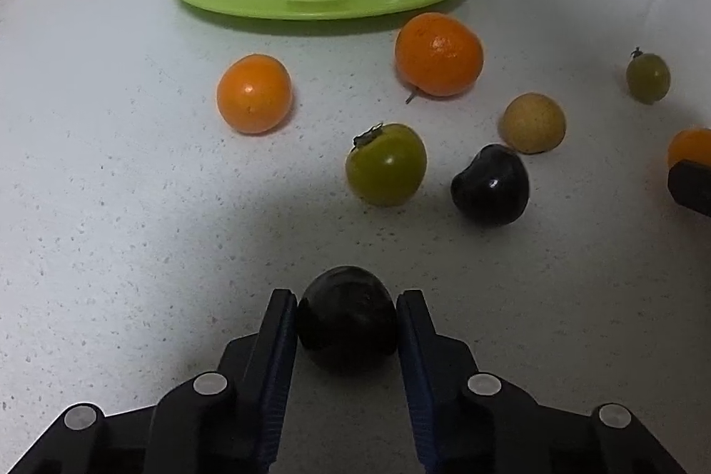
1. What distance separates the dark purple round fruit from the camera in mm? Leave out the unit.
105
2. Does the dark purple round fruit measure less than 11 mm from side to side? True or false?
False.
